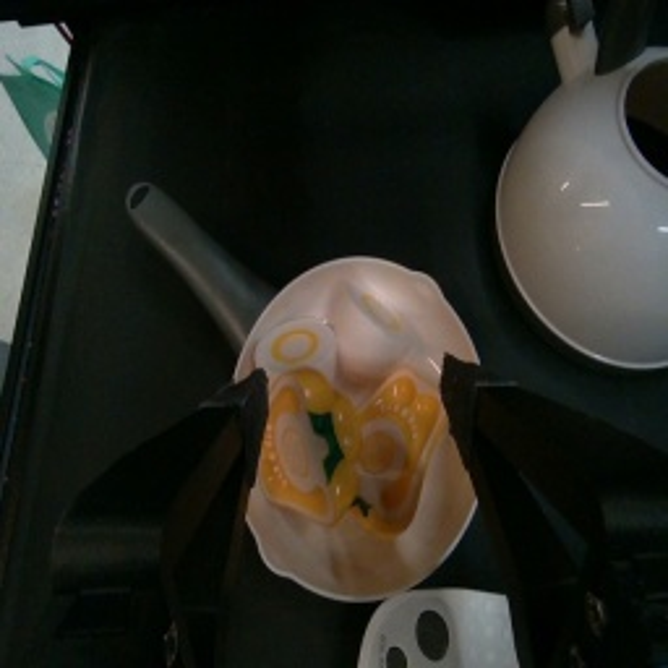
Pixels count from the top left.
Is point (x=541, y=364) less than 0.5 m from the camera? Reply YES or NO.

YES

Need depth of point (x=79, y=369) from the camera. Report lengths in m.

0.254 m

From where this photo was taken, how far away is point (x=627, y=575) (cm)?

6.9 cm

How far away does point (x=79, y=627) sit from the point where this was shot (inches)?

2.6 in

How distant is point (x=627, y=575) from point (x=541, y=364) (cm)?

17.1 cm

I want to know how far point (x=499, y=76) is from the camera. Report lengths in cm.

29.5 cm

